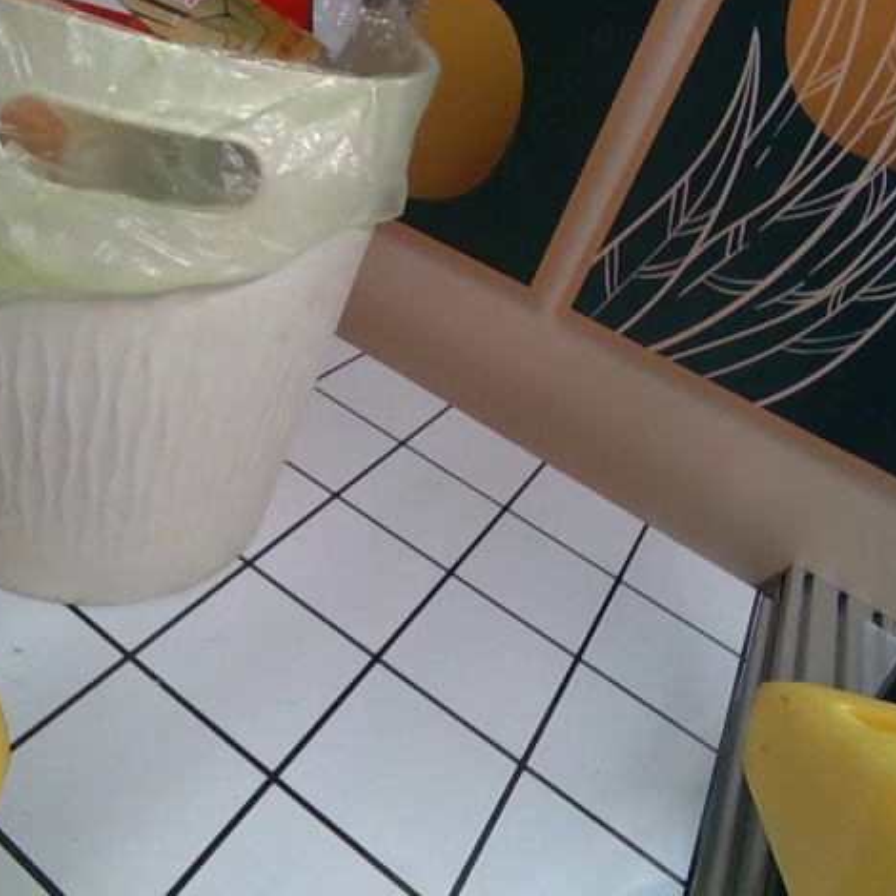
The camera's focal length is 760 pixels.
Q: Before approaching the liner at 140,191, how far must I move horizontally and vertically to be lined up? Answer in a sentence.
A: Aligning the claw with the liner at 140,191 in the tool frame takes 3.1 inches to the left and 1.4 inches up.
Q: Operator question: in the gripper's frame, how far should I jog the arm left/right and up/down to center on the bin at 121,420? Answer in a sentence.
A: The sideways and vertical offset from the gripper's axis to the bin at 121,420 is 4.2 inches to the left and 2.4 inches down.
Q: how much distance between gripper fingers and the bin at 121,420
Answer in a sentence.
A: From the fingertips, the distance to the bin at 121,420 comes to 9.9 inches.
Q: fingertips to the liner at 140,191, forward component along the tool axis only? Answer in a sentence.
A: To be level with the liner at 140,191, the gripper must still advance 7.7 inches.
